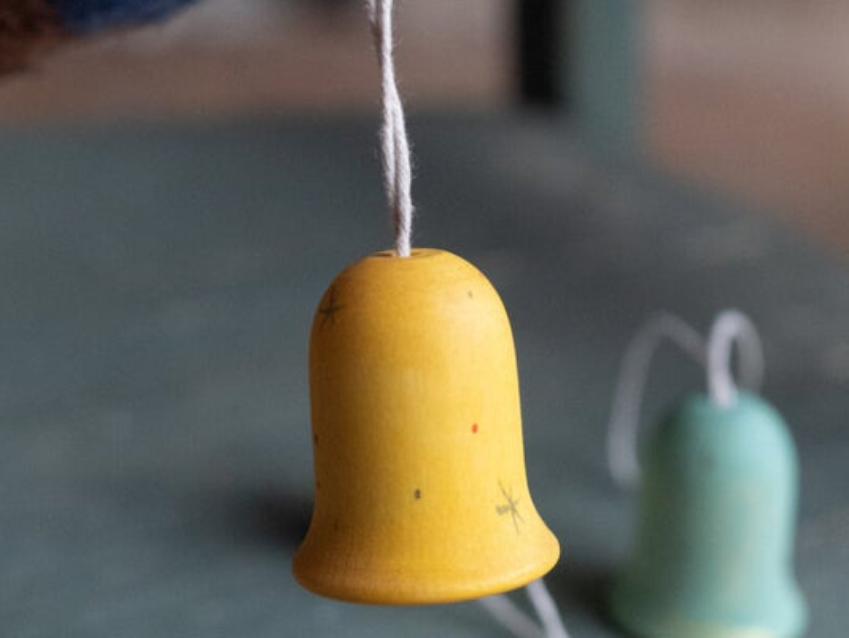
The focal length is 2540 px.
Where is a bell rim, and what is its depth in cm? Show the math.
Position in the image: (426, 581)
Endpoints: (306, 587), (557, 562)
Span in pixels = sqrt((557 - 306)^2 + (587 - 562)^2) = 252 px
Actual span: about 3.1 cm
Distance = focal length * actual span / span in pixels = 2540 * 3.1 / 252 = 31.2 cm
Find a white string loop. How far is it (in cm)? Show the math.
Position in the image: (695, 350)
Endpoints: (606, 441), (746, 315)
Span in pixels = sqrt((746 - 606)^2 + (441 - 315)^2) = 188 px
Actual span: about 3.8 cm
Distance = focal length * actual span / span in pixels = 2540 * 3.8 / 188 = 51.3 cm
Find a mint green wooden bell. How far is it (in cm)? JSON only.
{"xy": [716, 535], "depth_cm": 43.7}
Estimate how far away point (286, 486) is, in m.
0.478
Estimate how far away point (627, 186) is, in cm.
67.3
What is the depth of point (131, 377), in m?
0.528
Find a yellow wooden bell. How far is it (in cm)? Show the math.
Position in the image: (417, 439)
Endpoints: (404, 258), (430, 602)
Span in pixels = sqrt((430 - 404)^2 + (602 - 258)^2) = 345 px
Actual span: about 4.4 cm
Distance = focal length * actual span / span in pixels = 2540 * 4.4 / 345 = 32.4 cm
